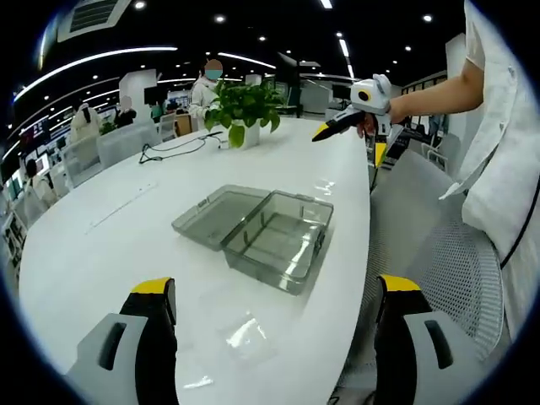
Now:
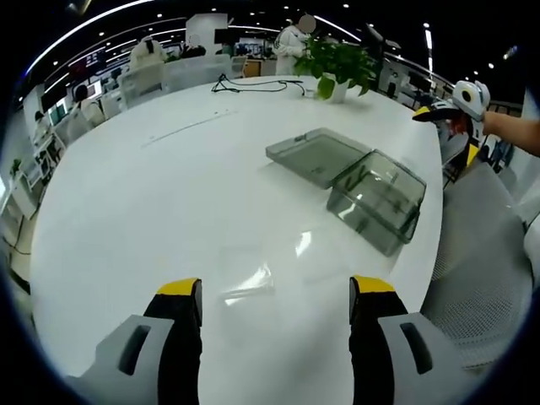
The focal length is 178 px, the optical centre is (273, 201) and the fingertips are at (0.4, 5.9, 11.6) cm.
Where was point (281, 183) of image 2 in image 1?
[189, 252]
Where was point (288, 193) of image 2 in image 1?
[196, 260]
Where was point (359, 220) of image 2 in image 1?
[255, 273]
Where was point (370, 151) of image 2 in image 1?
[268, 194]
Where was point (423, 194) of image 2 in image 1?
[329, 217]
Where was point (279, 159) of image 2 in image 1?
[183, 231]
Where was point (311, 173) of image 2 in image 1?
[208, 239]
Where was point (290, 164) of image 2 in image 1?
[191, 235]
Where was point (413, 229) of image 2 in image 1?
[313, 262]
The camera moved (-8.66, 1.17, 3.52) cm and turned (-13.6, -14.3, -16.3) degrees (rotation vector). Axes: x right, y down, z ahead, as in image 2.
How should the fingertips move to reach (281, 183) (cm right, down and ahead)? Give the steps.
In image 1: (189, 252)
Lens distortion: too large to triangulate
Depth: about 25.8 cm
Right of the camera = (x - centre x) * depth / focal length = (281 - 273) * 25.8 / 178 = 1.2 cm
Down from the camera = (y - centre y) * depth / focal length = (183 - 201) * 25.8 / 178 = -2.6 cm
Offset = (right, down, depth) - fingertips = (1.2, -2.6, 25.8) - (0.4, 5.9, 11.6) = (0.8, -8.5, 14.2) cm
Is that point where the fingertips would close? no
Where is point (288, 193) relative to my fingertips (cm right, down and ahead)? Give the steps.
In image 1: (196, 260)
Lens distortion: too large to triangulate
Depth: about 24.5 cm
Right of the camera = (x - centre x) * depth / focal length = (288 - 273) * 24.5 / 178 = 2.1 cm
Down from the camera = (y - centre y) * depth / focal length = (193 - 201) * 24.5 / 178 = -1.1 cm
Offset = (right, down, depth) - fingertips = (2.1, -1.1, 24.5) - (0.4, 5.9, 11.6) = (1.7, -7.0, 12.9) cm
Is that point where the fingertips would close? no
